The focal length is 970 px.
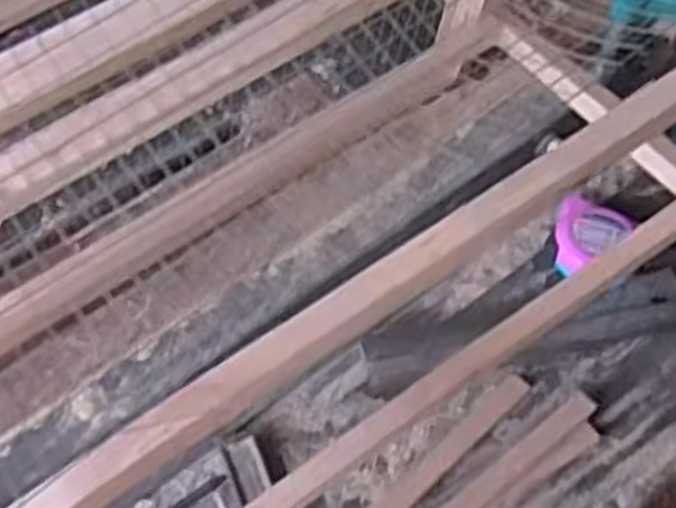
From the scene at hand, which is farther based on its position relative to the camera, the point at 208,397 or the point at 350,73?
the point at 350,73

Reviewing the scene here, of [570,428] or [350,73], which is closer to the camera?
[570,428]

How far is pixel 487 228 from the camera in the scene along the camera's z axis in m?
0.46

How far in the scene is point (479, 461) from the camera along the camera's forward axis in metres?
0.70

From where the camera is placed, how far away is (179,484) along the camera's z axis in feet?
2.27

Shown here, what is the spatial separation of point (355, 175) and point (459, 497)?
9.90 inches

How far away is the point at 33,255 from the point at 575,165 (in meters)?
0.48

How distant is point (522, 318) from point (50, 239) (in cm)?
38.4

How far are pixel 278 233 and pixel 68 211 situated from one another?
18.2cm

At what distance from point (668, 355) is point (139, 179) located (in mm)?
434

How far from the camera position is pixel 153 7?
49.4 cm

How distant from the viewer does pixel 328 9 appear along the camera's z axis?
0.52 meters

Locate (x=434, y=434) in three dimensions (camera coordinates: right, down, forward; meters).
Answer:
(0.068, 0.128, 0.706)

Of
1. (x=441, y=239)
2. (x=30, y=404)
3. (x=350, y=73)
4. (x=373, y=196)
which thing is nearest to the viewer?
(x=441, y=239)

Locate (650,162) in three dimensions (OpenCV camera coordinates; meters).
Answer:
(0.227, -0.068, 0.720)

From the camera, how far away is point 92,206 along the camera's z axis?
30.84 inches

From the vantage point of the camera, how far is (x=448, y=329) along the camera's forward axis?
762mm

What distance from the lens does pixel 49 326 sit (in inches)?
27.70

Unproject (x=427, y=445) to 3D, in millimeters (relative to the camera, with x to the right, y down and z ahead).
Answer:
(63, 135, 702)

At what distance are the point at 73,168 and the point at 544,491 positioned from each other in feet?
1.33

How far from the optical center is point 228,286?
71.2cm

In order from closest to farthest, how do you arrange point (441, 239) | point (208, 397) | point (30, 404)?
point (208, 397) → point (441, 239) → point (30, 404)
